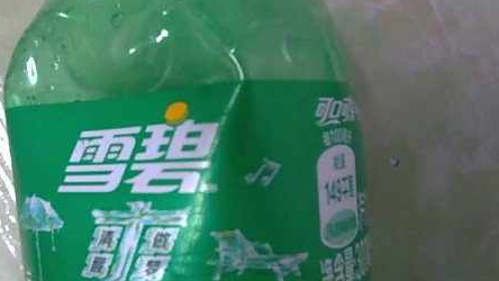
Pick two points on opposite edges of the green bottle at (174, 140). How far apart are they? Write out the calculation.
Actual span ≈ 6.2 cm
Edges: (11, 150), (360, 130)
Span in the image = √((360 - 11)² + (150 - 130)²) = 350 px
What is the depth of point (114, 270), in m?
0.065
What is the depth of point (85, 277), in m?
0.066
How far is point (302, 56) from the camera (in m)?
0.073
